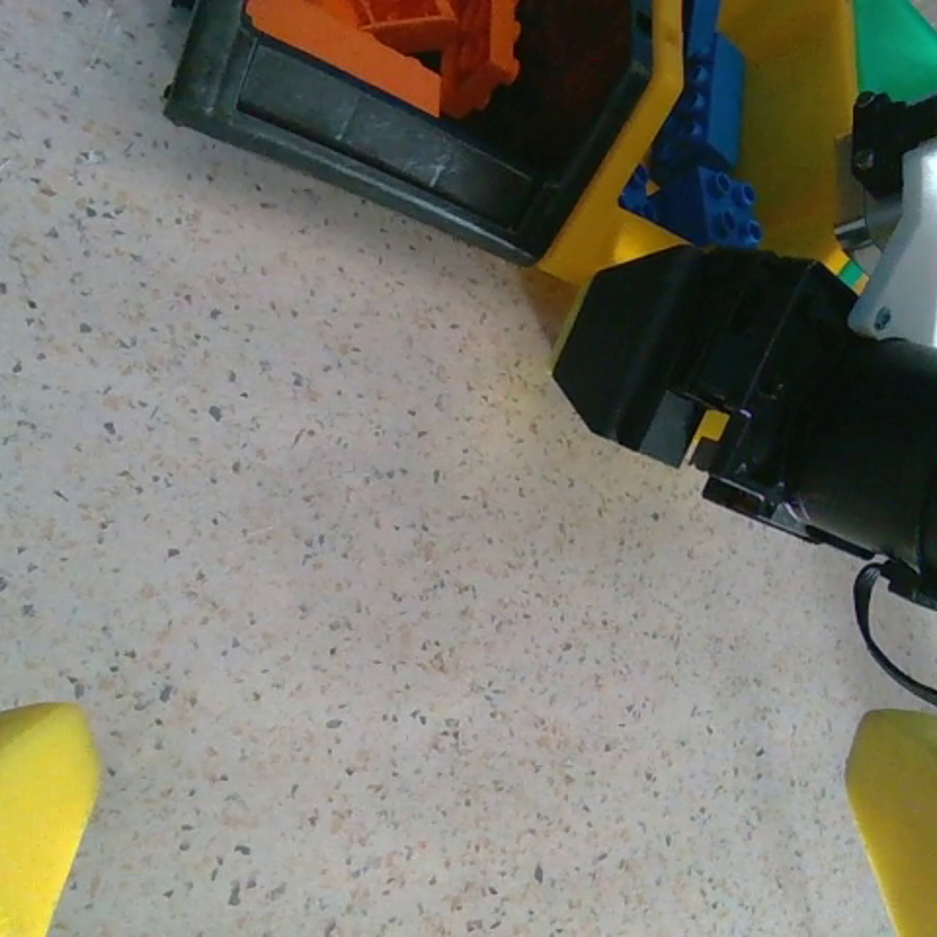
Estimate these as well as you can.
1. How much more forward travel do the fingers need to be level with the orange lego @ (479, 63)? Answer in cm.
22 cm
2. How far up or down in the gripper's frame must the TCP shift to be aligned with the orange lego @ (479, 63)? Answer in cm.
up: 8 cm
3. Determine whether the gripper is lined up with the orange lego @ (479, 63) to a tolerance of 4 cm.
nope
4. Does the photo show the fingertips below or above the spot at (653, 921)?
above
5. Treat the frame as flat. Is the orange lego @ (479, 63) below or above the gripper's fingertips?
above
